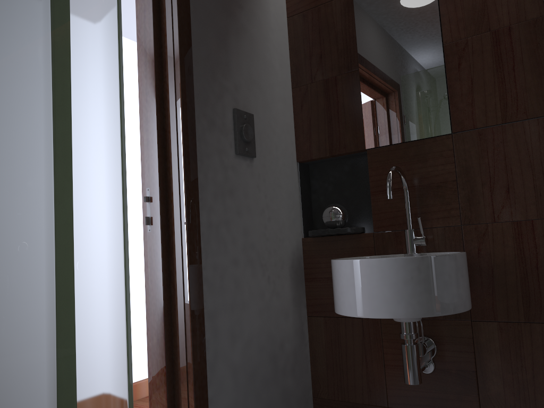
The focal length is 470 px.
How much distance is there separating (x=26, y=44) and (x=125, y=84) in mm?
3236

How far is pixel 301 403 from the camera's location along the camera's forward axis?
1.81m

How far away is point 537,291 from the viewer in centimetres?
146

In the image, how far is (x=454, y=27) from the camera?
1.64 metres

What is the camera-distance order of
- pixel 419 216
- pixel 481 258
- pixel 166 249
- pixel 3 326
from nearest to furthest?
pixel 3 326 → pixel 166 249 → pixel 481 258 → pixel 419 216

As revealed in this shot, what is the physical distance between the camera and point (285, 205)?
6.12 feet

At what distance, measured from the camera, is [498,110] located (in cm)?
155

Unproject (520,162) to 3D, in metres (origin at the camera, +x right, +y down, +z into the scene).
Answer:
(0.79, -0.13, 1.50)

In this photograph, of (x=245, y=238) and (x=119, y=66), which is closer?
(x=119, y=66)

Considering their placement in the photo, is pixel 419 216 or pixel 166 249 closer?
pixel 166 249

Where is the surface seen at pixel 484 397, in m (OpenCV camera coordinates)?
(0.69, 0.63, 1.53)

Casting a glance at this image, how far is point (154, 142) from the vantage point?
4.76 ft

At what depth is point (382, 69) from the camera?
1.78 m

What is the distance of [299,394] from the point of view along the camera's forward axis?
181 cm

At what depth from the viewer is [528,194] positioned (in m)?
1.49

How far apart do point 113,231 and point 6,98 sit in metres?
0.10

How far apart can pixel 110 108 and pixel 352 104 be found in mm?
1629

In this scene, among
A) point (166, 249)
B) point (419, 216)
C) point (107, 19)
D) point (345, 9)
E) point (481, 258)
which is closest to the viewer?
point (107, 19)

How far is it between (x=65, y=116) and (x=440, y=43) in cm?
164

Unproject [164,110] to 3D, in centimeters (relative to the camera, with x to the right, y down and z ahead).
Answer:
(-34, -29, 147)

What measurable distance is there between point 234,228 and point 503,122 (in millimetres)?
949

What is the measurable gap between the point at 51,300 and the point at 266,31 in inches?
71.0

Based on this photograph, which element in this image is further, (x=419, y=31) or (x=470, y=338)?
(x=419, y=31)
